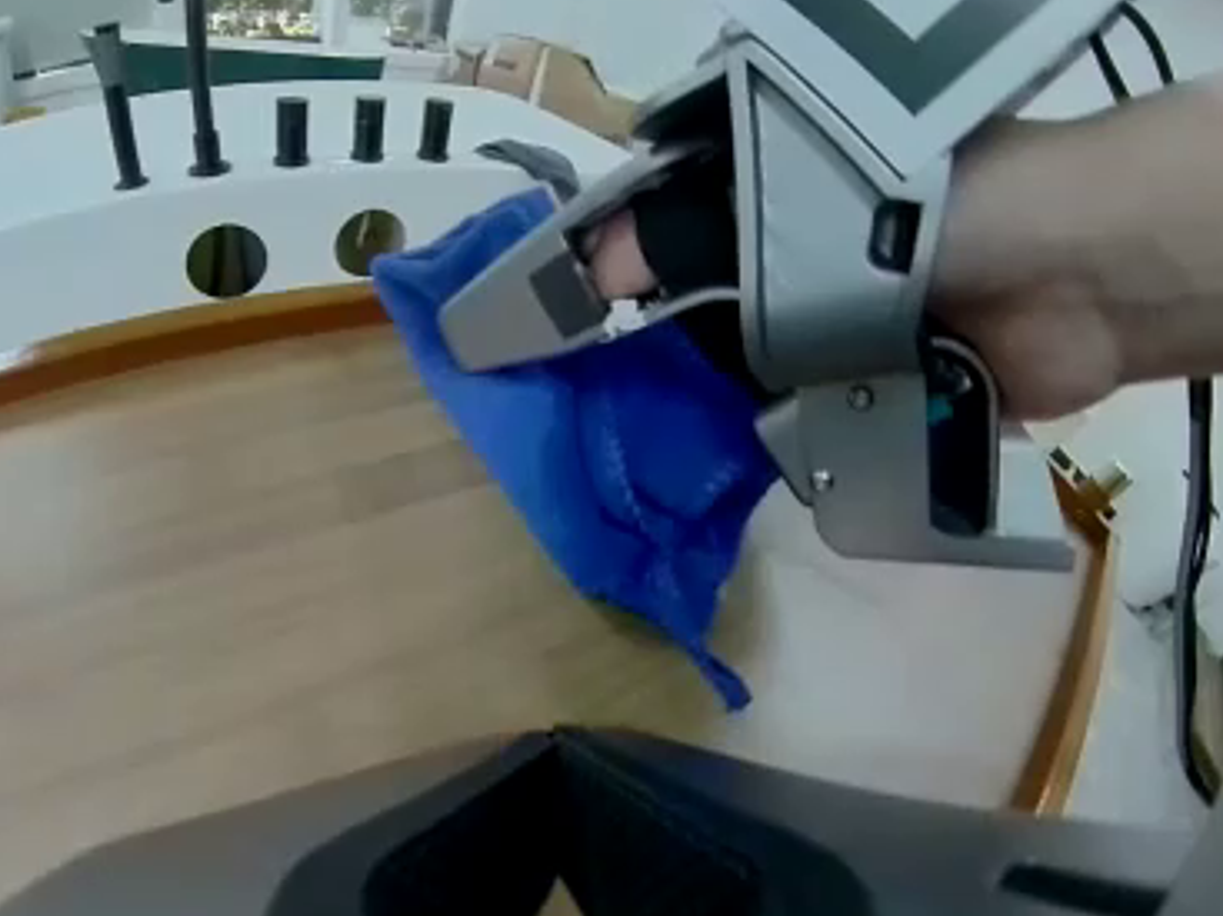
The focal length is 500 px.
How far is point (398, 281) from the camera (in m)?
0.160
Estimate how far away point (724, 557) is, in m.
0.144
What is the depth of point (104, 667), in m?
0.099
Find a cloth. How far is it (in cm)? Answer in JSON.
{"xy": [621, 461], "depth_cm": 14.2}
